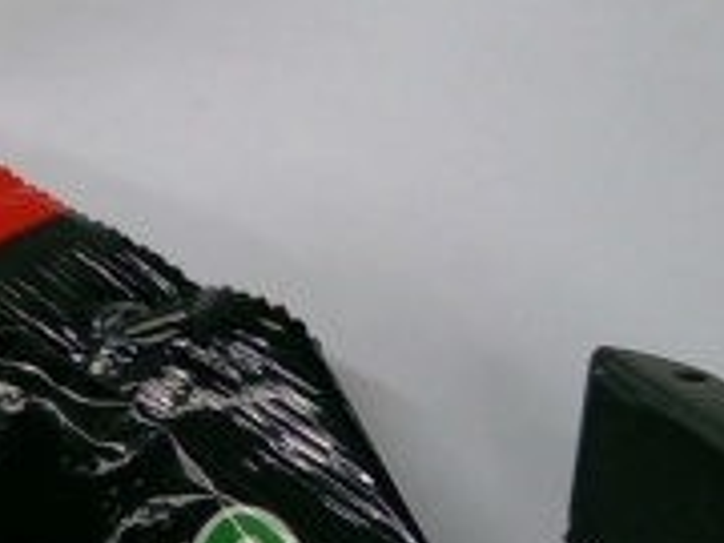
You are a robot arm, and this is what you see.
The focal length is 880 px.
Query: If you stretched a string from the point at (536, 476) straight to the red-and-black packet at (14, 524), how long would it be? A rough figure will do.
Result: 3 inches
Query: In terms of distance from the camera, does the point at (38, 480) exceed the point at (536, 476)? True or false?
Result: false
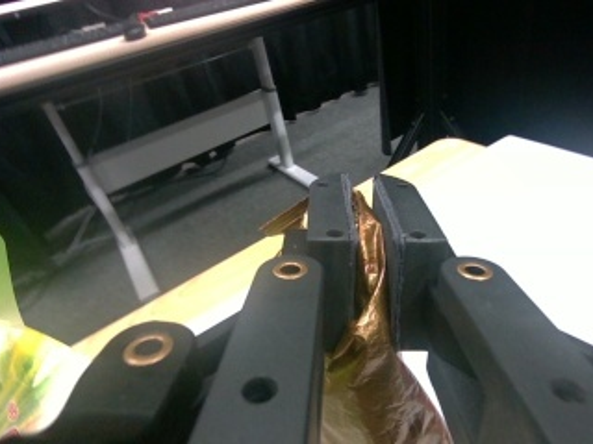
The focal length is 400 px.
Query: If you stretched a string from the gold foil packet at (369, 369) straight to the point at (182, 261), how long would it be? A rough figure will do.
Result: 58 inches
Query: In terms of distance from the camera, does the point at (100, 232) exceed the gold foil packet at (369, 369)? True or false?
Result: true
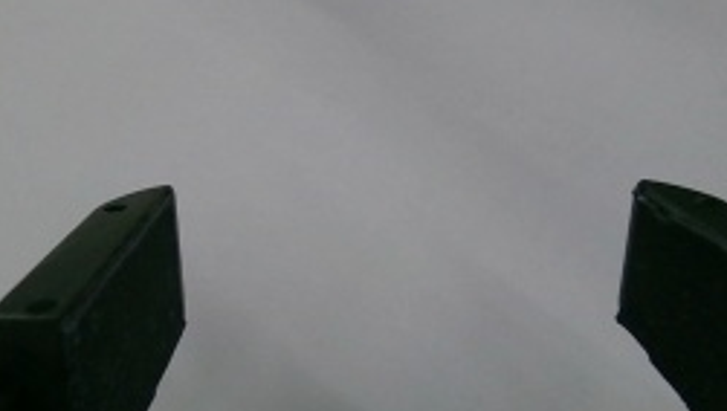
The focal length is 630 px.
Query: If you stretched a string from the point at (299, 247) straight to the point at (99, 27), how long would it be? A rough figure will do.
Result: 4 inches
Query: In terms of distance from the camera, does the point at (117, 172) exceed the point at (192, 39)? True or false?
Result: false
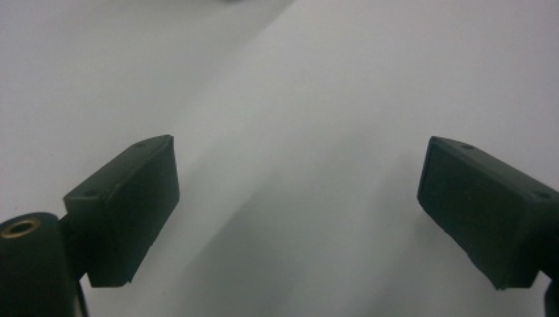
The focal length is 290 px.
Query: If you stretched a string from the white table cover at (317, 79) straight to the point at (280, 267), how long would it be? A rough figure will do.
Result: 4 inches
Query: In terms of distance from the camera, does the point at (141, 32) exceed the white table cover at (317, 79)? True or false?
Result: true
